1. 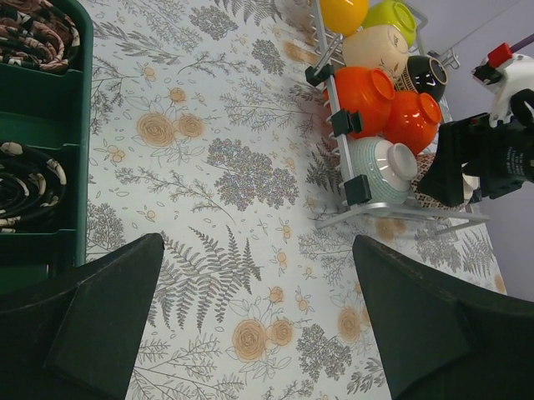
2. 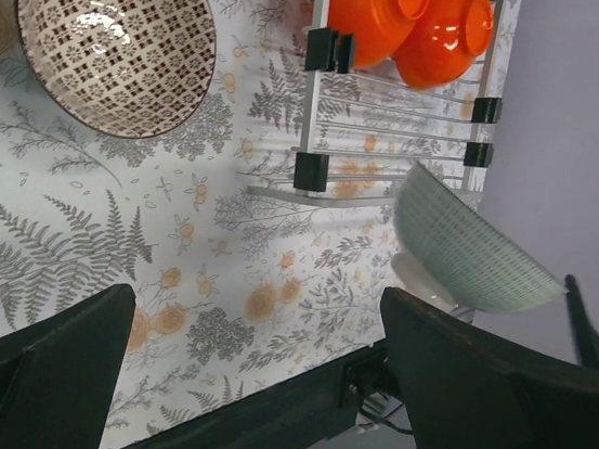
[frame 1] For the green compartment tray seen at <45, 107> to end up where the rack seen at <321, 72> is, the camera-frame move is 26.1 cm right, 9.6 cm up and 17.0 cm forward.
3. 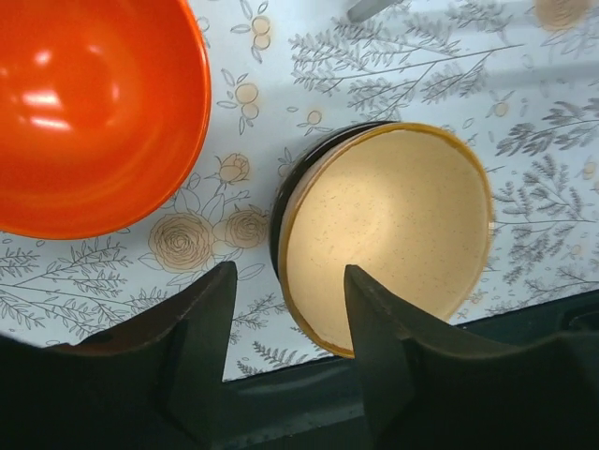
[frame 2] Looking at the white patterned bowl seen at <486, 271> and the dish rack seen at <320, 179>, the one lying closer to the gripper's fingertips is the white patterned bowl.
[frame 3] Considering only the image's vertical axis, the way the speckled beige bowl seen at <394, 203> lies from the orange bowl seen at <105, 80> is down.
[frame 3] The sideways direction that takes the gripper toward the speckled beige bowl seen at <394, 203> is right.
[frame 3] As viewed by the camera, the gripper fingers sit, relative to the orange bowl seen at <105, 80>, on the right.
